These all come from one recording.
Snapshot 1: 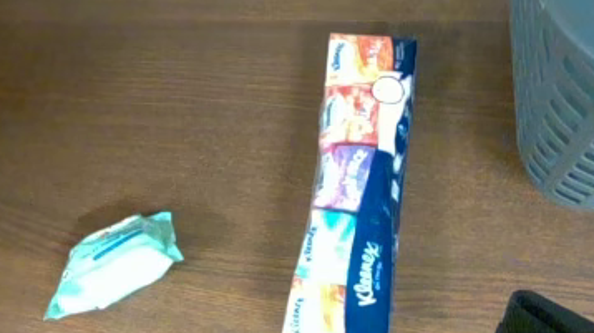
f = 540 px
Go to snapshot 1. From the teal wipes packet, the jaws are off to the right as seen in the photo.
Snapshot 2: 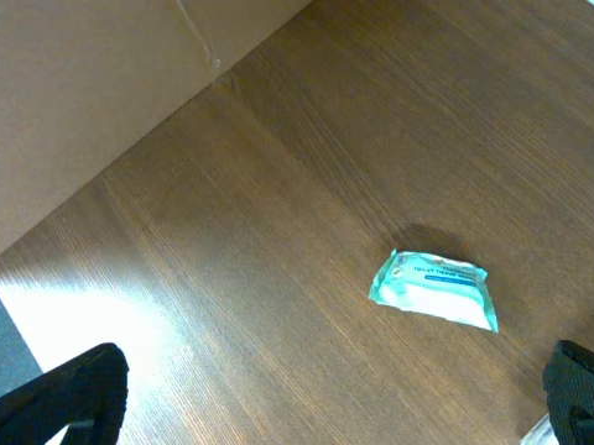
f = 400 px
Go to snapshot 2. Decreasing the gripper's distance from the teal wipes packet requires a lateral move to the right.
